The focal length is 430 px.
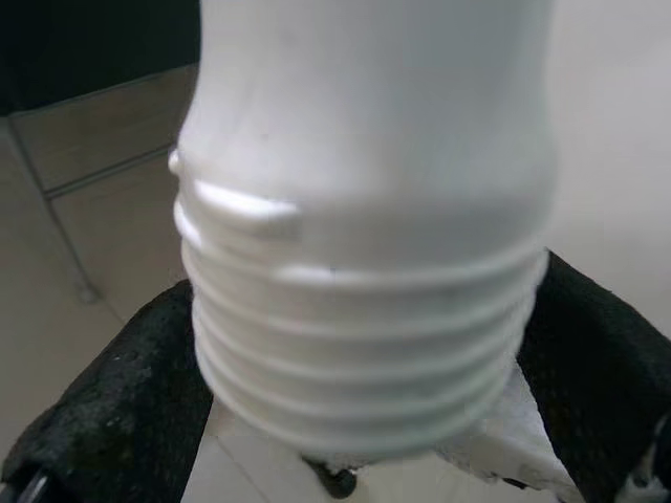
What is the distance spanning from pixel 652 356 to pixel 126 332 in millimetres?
78

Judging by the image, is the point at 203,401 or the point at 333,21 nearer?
the point at 333,21

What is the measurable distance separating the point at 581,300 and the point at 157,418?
0.226 ft

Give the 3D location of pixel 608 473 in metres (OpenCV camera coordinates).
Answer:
(0.039, 0.032, 0.063)

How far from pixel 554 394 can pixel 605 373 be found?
0.011m

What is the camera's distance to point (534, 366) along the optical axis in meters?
0.079

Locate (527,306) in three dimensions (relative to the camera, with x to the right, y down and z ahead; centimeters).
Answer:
(3.1, 0.9, 7.2)

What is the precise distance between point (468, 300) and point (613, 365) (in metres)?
0.025

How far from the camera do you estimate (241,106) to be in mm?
60

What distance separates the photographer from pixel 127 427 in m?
0.058

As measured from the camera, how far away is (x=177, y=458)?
6.6 cm

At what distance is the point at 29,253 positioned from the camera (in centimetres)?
80.3

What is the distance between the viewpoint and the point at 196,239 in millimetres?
61

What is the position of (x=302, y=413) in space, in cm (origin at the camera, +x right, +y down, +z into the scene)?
(-0.6, 2.4, 6.4)

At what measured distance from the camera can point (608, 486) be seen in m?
0.063

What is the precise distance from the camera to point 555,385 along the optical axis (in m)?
0.073

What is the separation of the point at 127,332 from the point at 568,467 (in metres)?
0.074

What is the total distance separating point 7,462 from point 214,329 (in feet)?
0.098

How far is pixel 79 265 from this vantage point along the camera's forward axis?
32.04 inches
